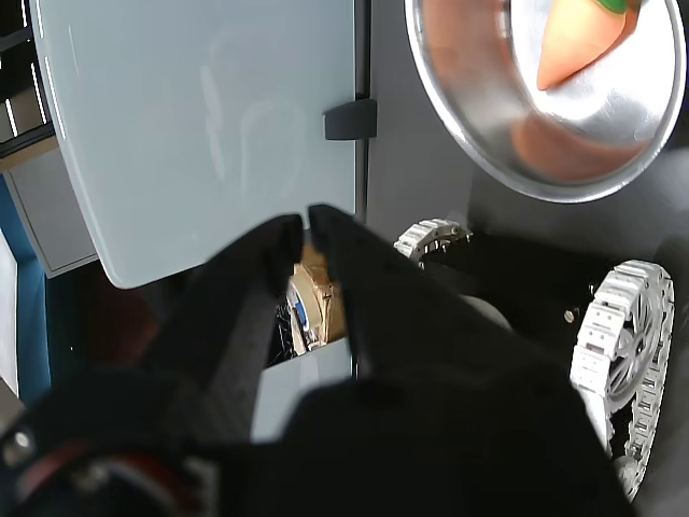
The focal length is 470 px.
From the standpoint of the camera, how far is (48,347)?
3.516 metres

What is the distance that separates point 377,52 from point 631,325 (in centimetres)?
41.4

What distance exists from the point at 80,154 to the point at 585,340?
0.497 meters

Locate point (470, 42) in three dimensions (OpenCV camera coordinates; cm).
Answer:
(10.6, -17.0, 31.4)

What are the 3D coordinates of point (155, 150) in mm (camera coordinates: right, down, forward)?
(-198, -124, 475)

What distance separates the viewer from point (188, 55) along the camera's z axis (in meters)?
0.431

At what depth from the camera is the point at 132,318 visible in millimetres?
4035

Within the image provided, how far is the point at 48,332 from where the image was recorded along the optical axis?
357.6 cm

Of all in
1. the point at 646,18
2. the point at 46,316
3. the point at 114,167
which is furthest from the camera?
the point at 46,316

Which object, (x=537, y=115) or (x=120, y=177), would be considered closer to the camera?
(x=537, y=115)

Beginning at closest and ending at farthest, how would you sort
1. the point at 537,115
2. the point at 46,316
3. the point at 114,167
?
the point at 537,115, the point at 114,167, the point at 46,316

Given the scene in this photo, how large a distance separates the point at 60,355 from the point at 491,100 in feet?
13.966

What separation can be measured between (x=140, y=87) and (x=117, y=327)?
13.188 feet

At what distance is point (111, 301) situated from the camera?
399.2 cm

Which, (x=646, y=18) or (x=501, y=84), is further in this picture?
(x=501, y=84)

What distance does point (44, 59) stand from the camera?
356 mm

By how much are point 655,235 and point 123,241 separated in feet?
1.803

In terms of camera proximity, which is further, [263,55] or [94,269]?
[94,269]

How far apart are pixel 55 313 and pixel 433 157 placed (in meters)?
4.217

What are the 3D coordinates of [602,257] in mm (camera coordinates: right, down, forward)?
(221, -3, 328)

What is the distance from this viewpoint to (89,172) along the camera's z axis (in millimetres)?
450

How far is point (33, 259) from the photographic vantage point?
12.094ft

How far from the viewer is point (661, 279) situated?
0.841ft
